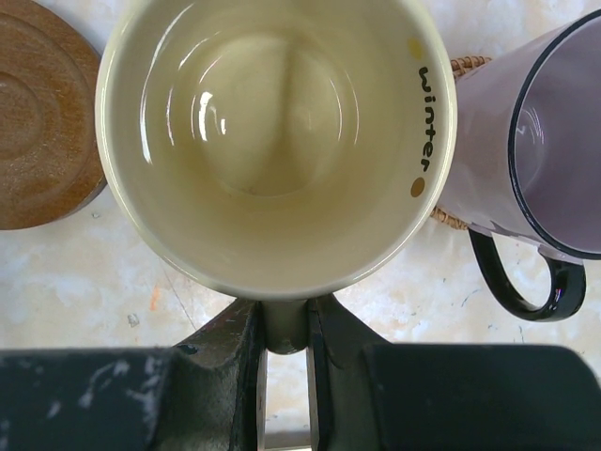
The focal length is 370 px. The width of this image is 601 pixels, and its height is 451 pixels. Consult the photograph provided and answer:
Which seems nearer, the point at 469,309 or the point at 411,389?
the point at 411,389

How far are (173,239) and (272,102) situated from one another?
0.219 feet

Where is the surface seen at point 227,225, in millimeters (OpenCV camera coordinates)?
(-24, -1, 120)

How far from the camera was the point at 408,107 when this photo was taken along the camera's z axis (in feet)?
0.349

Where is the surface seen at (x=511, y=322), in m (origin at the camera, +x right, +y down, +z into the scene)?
(0.142, 0.064, 0.246)

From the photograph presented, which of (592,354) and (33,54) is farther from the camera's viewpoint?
(592,354)

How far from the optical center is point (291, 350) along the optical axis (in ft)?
0.382

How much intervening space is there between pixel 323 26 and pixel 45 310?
0.199 metres

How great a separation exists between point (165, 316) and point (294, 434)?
11.2 centimetres

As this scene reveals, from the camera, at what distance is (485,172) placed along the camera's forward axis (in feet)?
0.455

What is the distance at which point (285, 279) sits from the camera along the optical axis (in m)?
0.100

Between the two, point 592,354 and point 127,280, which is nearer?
point 127,280

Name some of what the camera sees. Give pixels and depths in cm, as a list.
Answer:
- cream cup (273, 141): 14.0 cm

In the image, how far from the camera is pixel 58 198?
17.9 cm

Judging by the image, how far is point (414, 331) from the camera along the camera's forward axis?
0.235 meters

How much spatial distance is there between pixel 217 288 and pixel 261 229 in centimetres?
3.3

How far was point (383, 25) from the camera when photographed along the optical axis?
98mm

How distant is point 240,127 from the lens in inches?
5.39
